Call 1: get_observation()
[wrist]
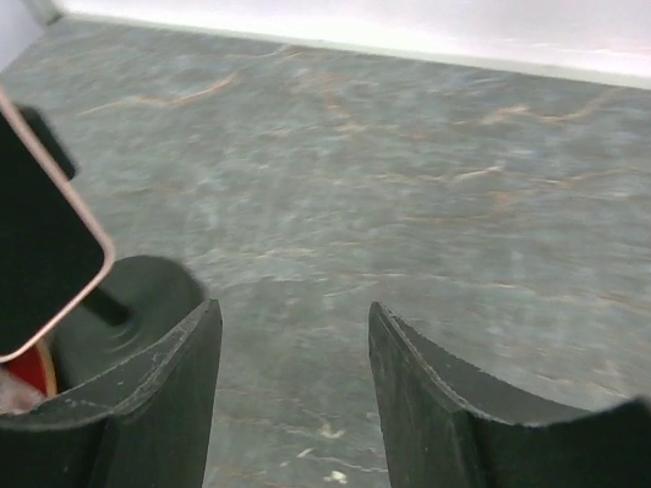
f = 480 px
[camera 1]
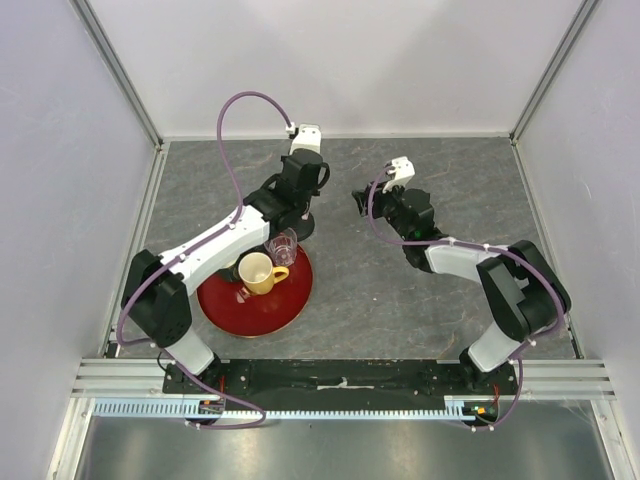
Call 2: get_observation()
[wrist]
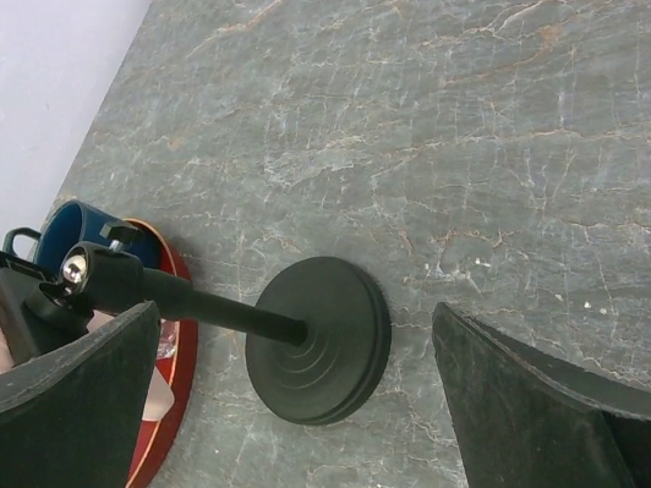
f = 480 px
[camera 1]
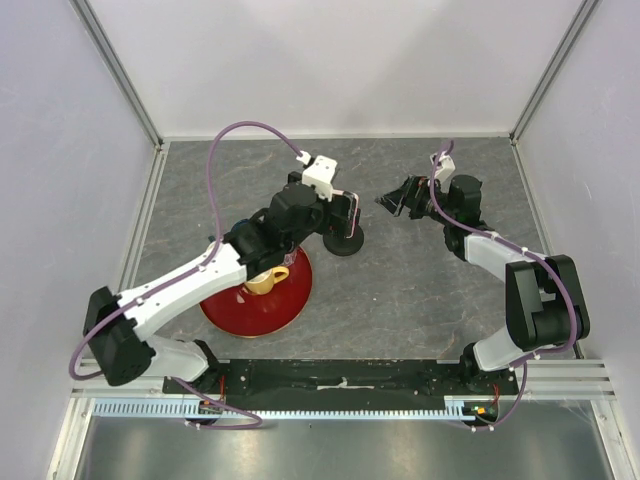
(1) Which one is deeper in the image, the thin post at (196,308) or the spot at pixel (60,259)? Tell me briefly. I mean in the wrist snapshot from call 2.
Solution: The spot at pixel (60,259) is farther.
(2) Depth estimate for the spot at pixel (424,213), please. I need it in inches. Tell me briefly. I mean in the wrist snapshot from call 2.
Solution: It's roughly 12.3 in from the lens.
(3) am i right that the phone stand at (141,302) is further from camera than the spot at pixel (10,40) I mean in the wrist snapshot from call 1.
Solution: No.
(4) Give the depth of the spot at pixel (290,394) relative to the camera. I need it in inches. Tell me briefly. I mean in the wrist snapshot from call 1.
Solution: Depth: 11.5 in.
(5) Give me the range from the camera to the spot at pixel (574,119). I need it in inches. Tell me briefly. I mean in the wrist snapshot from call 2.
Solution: 10.8 in from the camera.
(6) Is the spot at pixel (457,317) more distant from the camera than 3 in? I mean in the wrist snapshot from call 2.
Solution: Yes.
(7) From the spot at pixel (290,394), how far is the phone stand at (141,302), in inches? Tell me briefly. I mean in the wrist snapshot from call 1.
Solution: That's roughly 5.1 in.
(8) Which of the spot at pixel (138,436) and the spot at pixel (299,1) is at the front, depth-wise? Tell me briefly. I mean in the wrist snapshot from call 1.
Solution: Going with the spot at pixel (138,436).
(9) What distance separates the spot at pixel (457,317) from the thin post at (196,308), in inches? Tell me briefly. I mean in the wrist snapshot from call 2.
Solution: Around 5.9 in.
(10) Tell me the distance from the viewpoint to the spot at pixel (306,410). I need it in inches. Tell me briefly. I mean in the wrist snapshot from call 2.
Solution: That's 11.8 in.
